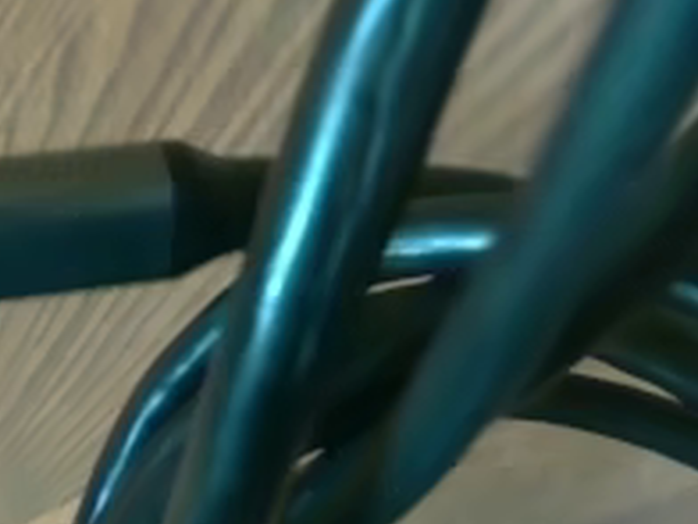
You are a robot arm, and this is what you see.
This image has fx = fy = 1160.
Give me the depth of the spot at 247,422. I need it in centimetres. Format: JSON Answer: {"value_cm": 7.2}
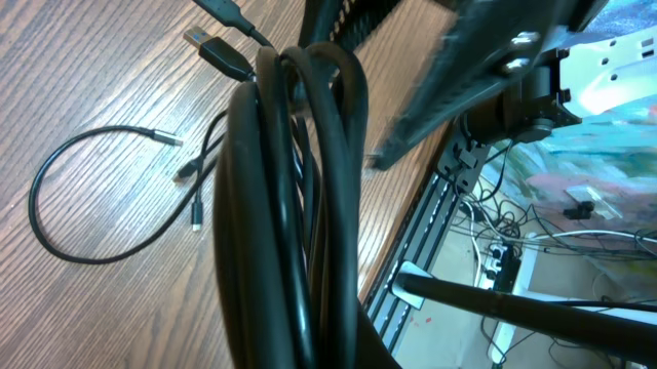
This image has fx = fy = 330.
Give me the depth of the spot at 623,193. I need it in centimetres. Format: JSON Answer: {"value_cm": 130.3}
